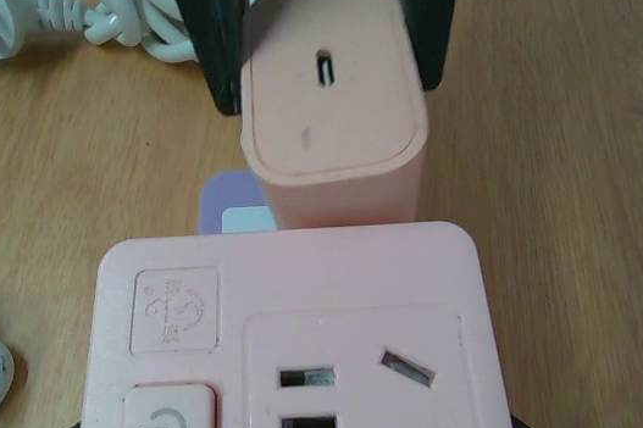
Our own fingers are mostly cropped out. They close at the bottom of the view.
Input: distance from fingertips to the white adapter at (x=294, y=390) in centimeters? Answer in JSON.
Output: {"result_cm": 3.4}
